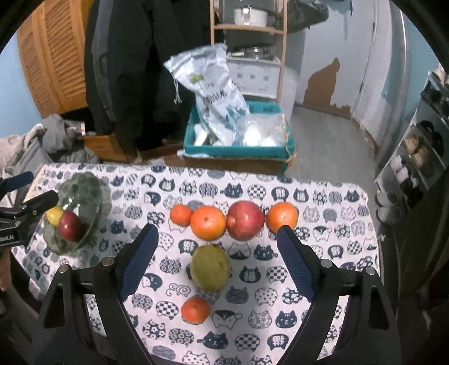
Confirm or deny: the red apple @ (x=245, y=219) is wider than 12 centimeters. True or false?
false

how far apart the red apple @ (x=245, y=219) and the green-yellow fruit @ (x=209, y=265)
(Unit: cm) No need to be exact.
10

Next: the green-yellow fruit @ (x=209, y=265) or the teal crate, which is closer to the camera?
green-yellow fruit

